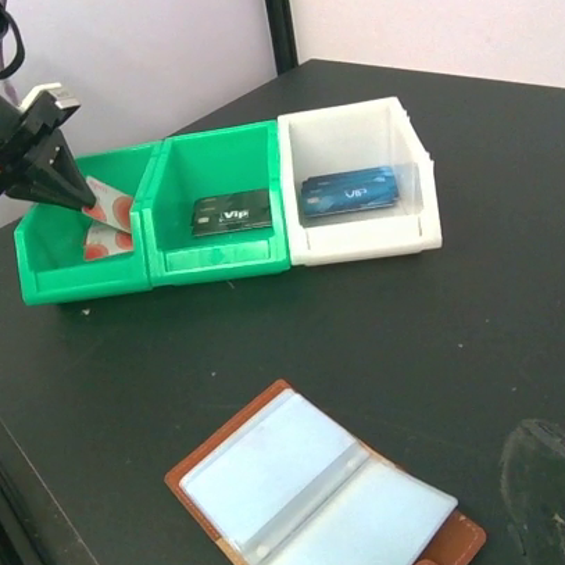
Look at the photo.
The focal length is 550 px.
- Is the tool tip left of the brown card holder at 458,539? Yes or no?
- yes
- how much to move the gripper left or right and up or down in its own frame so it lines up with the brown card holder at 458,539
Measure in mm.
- right: 109 millimeters, then down: 173 millimeters
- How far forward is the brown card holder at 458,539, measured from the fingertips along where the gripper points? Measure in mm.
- ~114 millimeters
